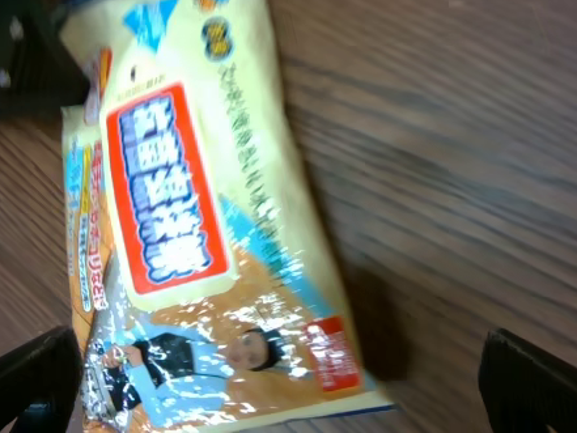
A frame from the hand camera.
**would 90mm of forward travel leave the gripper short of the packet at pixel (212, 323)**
no

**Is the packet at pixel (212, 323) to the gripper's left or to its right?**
left

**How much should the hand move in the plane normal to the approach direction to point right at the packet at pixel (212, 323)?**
27mm to the left and 50mm down

